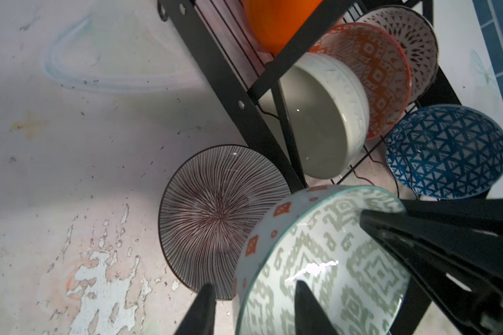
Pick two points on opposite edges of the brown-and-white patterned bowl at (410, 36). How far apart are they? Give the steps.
Physical size ≈ 8.9 cm
Edge pixels: (384, 6), (432, 81)
Size in the image = √((432 - 384)² + (81 - 6)²) = 89 px
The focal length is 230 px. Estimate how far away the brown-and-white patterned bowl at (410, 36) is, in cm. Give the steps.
Depth = focal length · physical size / size in the image = 230 · 8.9 / 89 = 23.0 cm
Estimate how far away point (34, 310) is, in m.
0.180
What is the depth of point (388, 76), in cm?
22.6
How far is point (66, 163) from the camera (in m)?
0.205
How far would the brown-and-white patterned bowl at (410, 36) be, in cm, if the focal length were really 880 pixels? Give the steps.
Depth = focal length · physical size / size in the image = 880 · 8.9 / 89 = 88.0 cm
